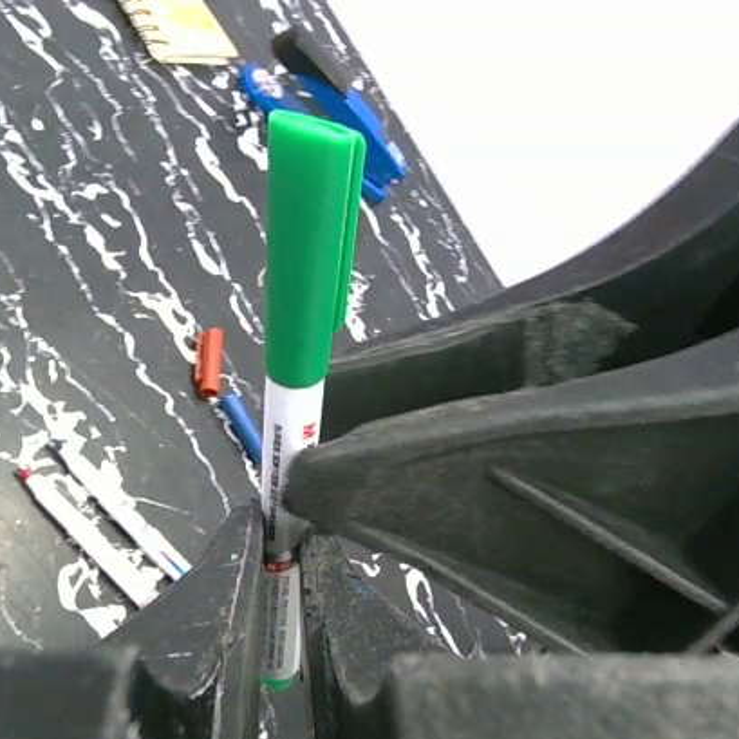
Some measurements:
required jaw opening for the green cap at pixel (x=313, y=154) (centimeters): 1.3
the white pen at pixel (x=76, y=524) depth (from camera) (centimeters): 32.0
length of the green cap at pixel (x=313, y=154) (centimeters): 4.0
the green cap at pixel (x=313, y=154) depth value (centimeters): 8.9
